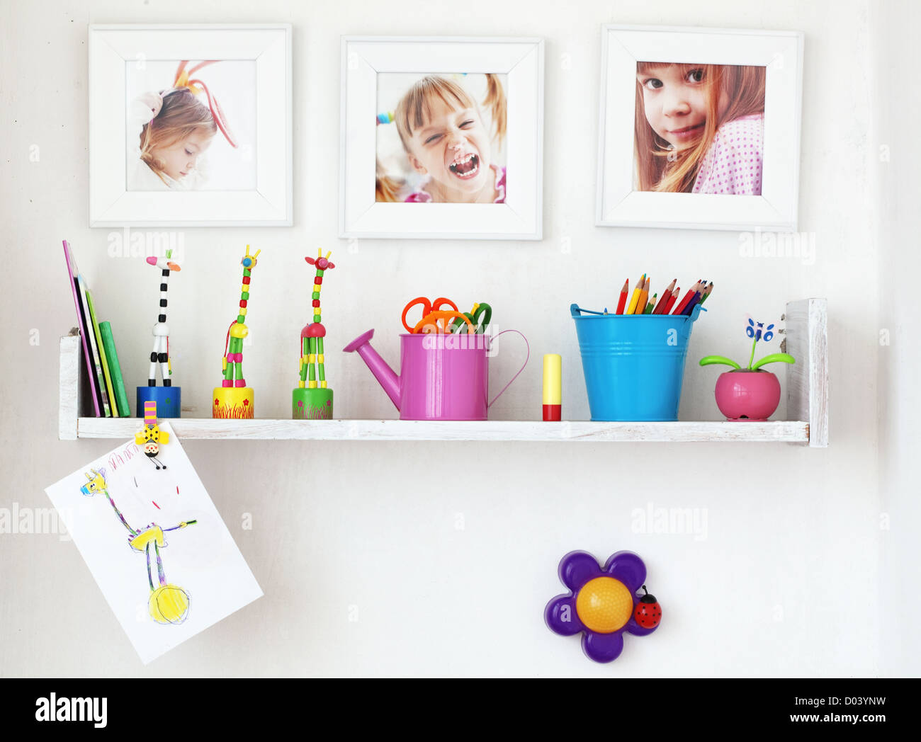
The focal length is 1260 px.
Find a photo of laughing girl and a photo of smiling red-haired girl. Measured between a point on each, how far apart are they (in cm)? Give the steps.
Photo of laughing girl: at (444, 144), depth ≈ 137.5 cm
Photo of smiling red-haired girl: at (699, 128), depth ≈ 138.4 cm
Offset in the image plane ≈ 28.1 cm
Depth offset = 138.4 - 137.5 = 0.9 cm
Total distance = √(offset in the image plane² + depth offset²) = √(28.1² + 0.9²) = 28.1 cm
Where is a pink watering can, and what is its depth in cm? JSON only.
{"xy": [438, 374], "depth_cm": 127.6}
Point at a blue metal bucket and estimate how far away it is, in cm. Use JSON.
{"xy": [634, 362], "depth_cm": 128.3}
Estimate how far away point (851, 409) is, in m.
1.388
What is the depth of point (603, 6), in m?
1.393
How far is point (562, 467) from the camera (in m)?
1.386
